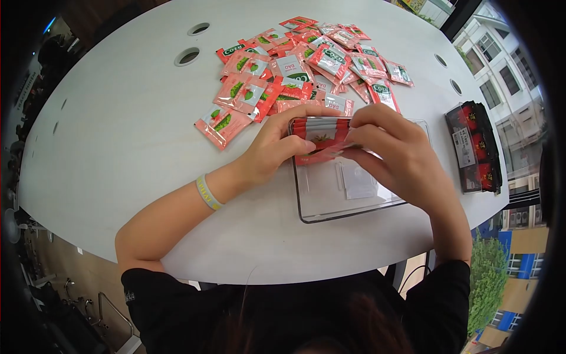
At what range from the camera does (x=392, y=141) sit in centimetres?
11.6

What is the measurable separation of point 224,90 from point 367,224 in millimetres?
313

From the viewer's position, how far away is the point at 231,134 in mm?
254

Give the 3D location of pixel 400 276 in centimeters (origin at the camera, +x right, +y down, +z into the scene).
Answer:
(38.9, 29.8, 41.8)

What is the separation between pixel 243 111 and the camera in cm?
26.2

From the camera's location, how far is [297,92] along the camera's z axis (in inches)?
10.44

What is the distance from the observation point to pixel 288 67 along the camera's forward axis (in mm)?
264

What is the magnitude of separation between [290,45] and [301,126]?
240mm

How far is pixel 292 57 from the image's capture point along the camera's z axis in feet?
0.859

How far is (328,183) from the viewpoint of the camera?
0.831 feet

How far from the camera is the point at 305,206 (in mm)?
244

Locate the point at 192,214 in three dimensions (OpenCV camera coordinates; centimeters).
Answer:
(-10.4, 4.0, 19.9)

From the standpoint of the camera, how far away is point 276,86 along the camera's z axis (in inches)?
10.41

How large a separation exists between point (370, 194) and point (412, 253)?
0.145 metres

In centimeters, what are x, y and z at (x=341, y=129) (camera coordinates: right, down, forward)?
(6.9, -5.8, 18.4)
